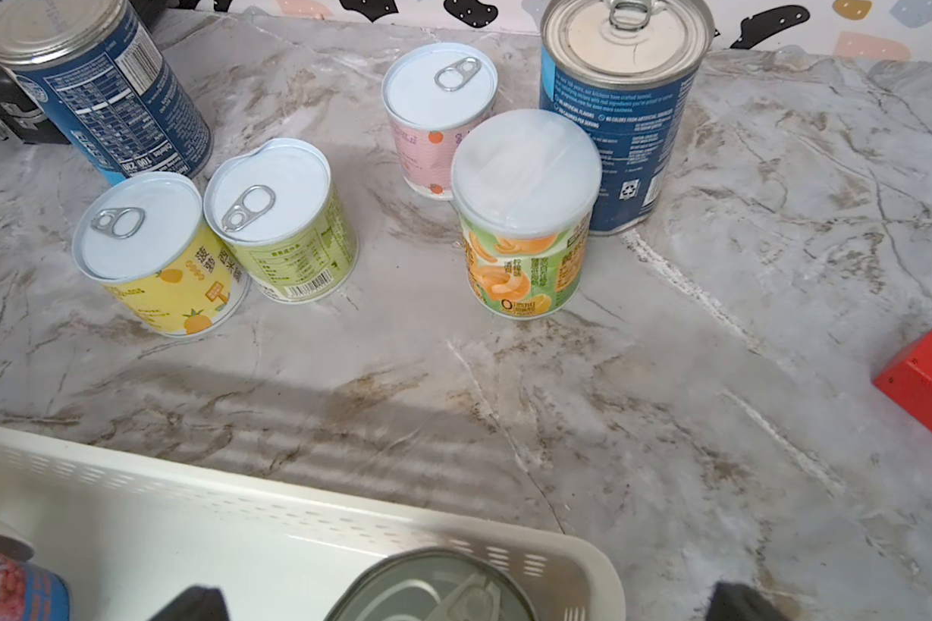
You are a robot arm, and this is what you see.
Operator: What gripper opening do I need for the white-lidded can located at [271, 201] in millimeters? Tell me briefly.
Robot: I'd say 64 millimeters.
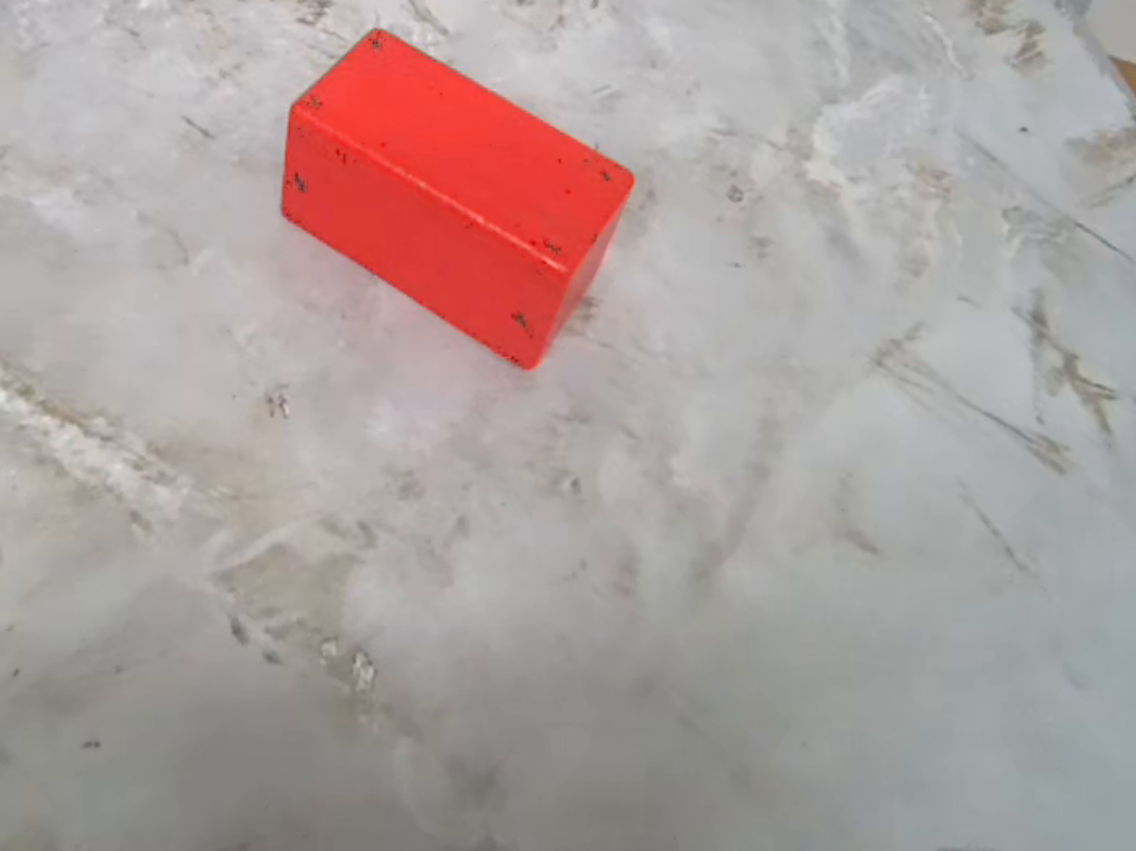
Operator: What gripper opening do I need for the small red block located at [431, 182] in millimeters? Tell me briefly.
Robot: I'd say 38 millimeters.
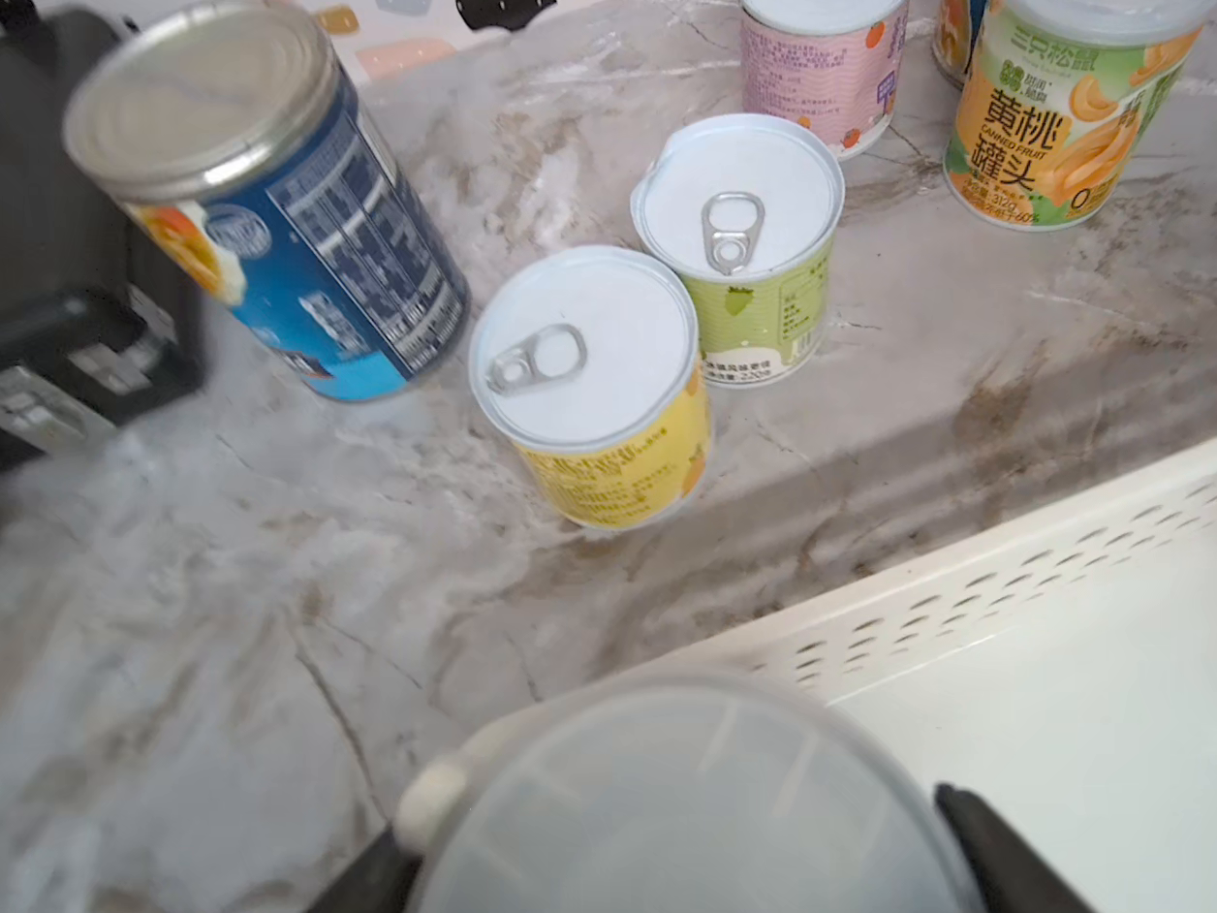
Operator: What gripper opening do I need for the yellow can located at [585, 336] in millimeters? Tell me briefly.
Robot: I'd say 67 millimeters.
